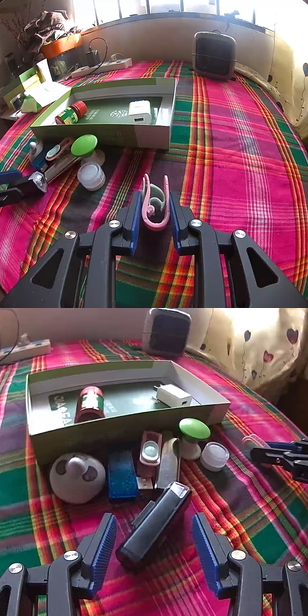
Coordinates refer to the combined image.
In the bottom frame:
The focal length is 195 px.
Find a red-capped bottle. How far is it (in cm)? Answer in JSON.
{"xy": [90, 404], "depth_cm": 17.7}
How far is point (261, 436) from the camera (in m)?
0.273
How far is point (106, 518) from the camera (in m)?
0.106
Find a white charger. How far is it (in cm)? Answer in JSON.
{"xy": [173, 395], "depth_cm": 24.9}
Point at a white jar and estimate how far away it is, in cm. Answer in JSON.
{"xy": [214, 456], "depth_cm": 18.7}
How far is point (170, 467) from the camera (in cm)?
17.4
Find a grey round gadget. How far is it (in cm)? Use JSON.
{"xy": [77, 475], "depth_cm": 13.7}
